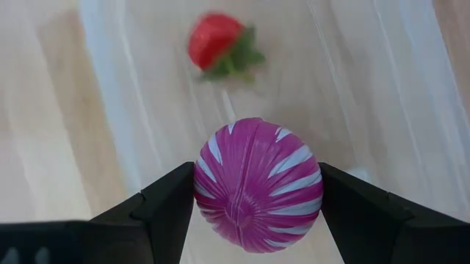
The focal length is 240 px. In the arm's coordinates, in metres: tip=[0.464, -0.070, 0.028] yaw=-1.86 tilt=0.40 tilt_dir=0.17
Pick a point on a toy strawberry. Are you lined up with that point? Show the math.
Toy strawberry: pixel (219, 44)
Spot straight below the gripper: (258, 175)
Offset right in the image ≈ -0.019 m
Offset up in the image ≈ 0.063 m
Image right, in the arm's axes = (cos(yaw), sin(yaw)) = (cos(-1.86), sin(-1.86)) = (-0.285, -0.958)
Image up, in the arm's axes = (-sin(yaw), cos(yaw)) = (0.958, -0.285)
Move = offset right * image right + offset up * image up = -0.019 * (-0.285, -0.958) + 0.063 * (0.958, -0.285) = (0.066, 0.000) m
Target = tip + move = (0.464, -0.070) + (0.066, 0.000) = (0.530, -0.070) m
Distance to move = sqrt(0.066^2 + 0.000^2) = 0.066 m
Lined up (within 0.02 m)? 0.066 >= 0.02, so no
